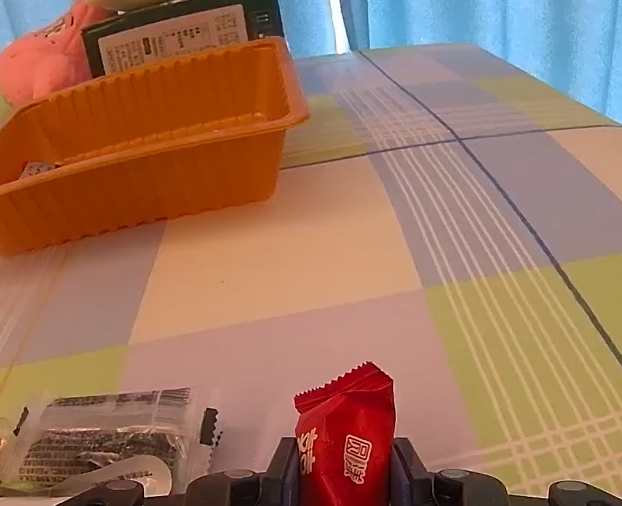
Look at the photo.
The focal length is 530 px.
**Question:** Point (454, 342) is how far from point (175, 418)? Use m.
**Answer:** Looks like 0.12 m.

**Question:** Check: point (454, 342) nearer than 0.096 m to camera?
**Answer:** No.

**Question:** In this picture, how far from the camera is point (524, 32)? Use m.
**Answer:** Roughly 0.75 m from the viewpoint.

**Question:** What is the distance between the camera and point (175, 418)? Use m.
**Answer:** Approximately 0.18 m.

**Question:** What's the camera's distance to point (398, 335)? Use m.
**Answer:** Roughly 0.23 m.

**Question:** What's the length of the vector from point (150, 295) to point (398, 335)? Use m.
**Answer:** 0.14 m

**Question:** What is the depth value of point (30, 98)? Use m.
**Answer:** Its depth is about 0.54 m.

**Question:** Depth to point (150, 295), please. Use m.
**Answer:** It's roughly 0.28 m from the lens.

